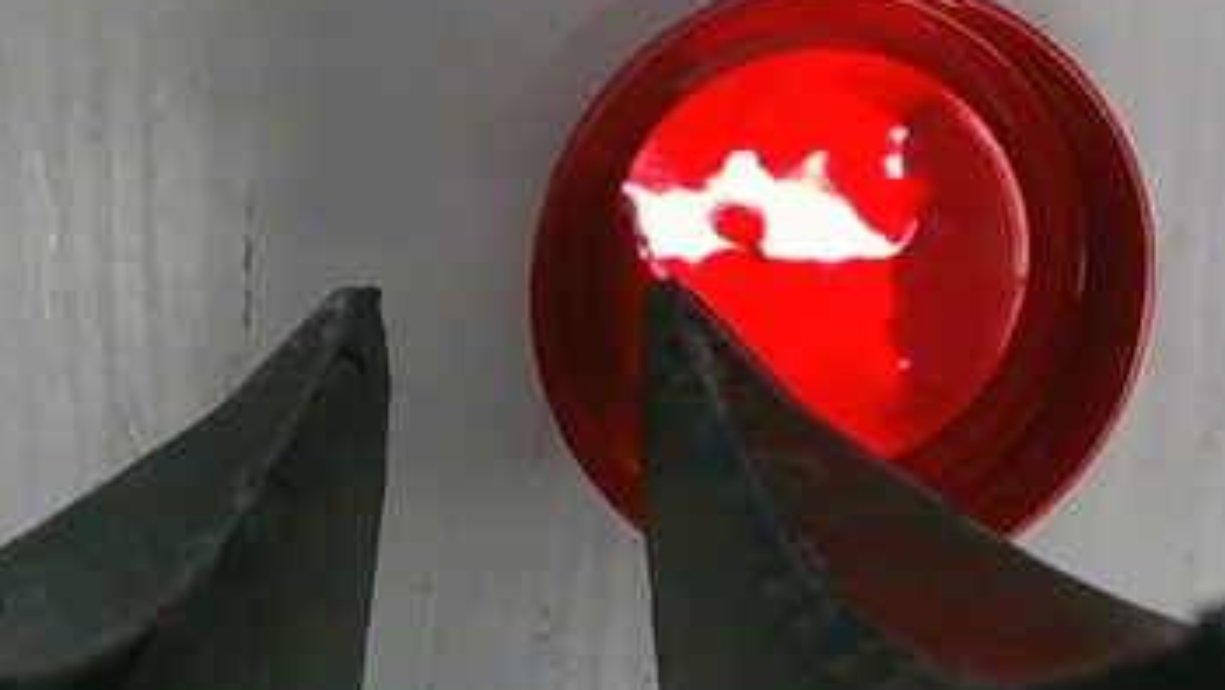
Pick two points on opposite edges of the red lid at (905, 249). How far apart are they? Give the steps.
Physical size ≈ 6.6 cm
Endpoints: (538, 236), (1150, 259)
Size in pixels = sqrt((1150 - 538)^2 + (259 - 236)^2) = 612 px
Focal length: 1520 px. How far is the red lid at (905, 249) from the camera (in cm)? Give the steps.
Distance from the camera = focal length * physical size / size in pixels = 1520 * 6.6 / 612 = 16.4 cm
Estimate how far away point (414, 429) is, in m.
0.167
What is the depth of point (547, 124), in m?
0.163
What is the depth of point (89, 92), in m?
0.160
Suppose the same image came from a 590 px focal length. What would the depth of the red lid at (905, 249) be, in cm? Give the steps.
Distance from the camera = focal length * physical size / size in pixels = 590 * 6.6 / 612 = 6.4 cm
